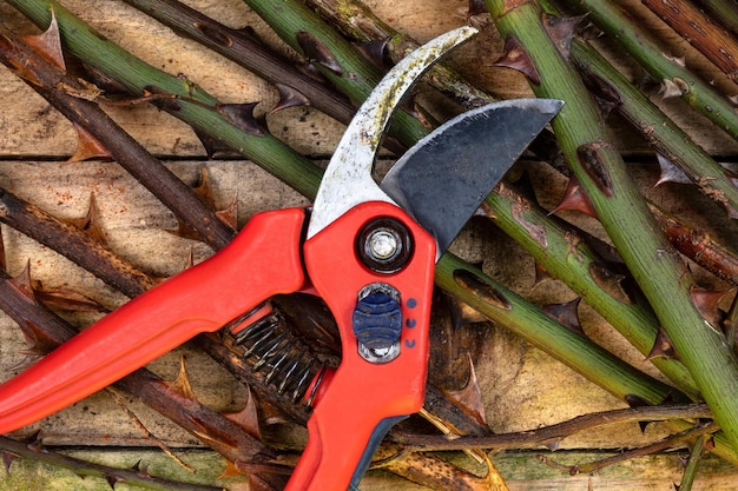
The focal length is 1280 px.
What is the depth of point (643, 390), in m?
0.417
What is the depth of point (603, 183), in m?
0.395
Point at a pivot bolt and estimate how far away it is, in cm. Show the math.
Pixel: (384, 245)
Endpoints: (374, 220), (396, 271)
Apparent size = √((396 − 374)² + (271 − 220)²) = 56 px
Real size ≈ 1.7 cm
Distance from the camera = focal length × real size / apparent size = 1280 × 1.7 / 56 = 38.9 cm
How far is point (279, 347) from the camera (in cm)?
40.1
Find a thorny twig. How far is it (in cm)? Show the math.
Pixel: (553, 430)
Endpoints: (393, 439), (709, 409)
Apparent size = √((709 − 393)² + (439 − 409)²) = 317 px
Real size ≈ 10.1 cm
Distance from the camera = focal length × real size / apparent size = 1280 × 10.1 / 317 = 40.8 cm
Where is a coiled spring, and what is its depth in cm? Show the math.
Pixel: (278, 355)
Endpoints: (242, 317), (315, 391)
Apparent size = √((315 − 242)² + (391 − 317)²) = 104 px
Real size ≈ 3.3 cm
Distance from the camera = focal length × real size / apparent size = 1280 × 3.3 / 104 = 40.6 cm
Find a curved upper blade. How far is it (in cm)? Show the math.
Pixel: (369, 135)
Endpoints: (308, 237), (461, 27)
Apparent size = √((461 − 308)² + (237 − 27)²) = 260 px
Real size ≈ 7.8 cm
Distance from the camera = focal length × real size / apparent size = 1280 × 7.8 / 260 = 38.4 cm
